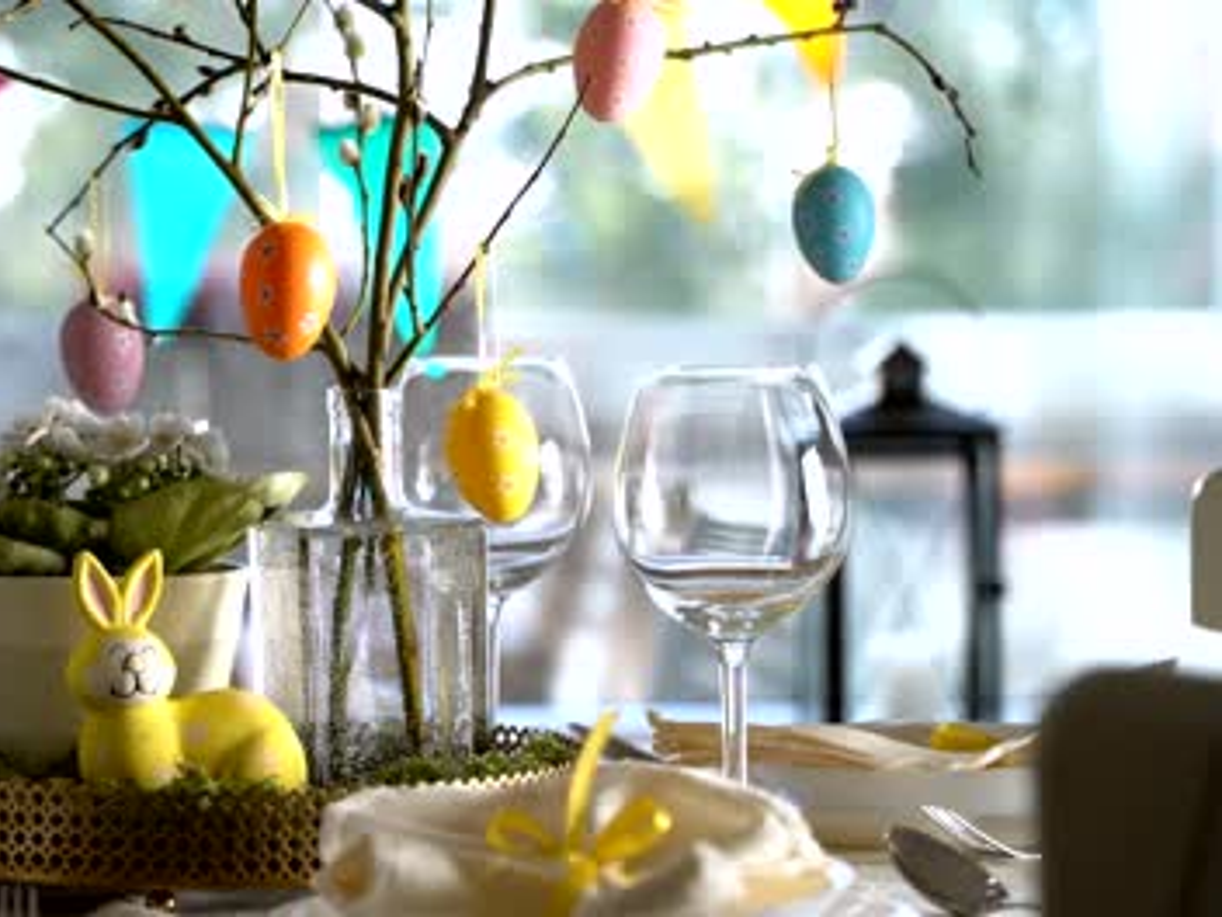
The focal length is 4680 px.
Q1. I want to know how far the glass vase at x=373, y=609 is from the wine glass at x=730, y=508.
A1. About 18 centimeters apart.

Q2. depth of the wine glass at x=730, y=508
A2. The depth is 187 centimeters.

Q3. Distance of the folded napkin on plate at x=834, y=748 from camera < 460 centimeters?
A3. yes

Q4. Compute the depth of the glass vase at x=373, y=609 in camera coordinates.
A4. About 198 centimeters.

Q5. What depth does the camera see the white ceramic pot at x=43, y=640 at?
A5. Roughly 202 centimeters.

